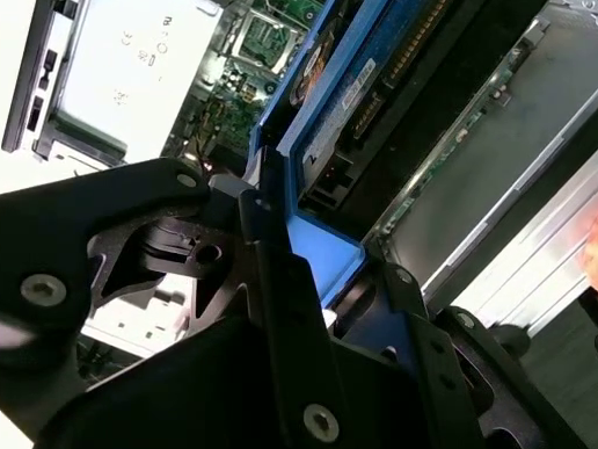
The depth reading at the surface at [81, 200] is 85 mm.
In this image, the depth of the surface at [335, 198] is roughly 139 mm.
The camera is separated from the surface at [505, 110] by 428 mm.
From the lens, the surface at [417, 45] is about 121 mm away.
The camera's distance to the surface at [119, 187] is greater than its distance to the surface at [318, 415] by 25 mm.
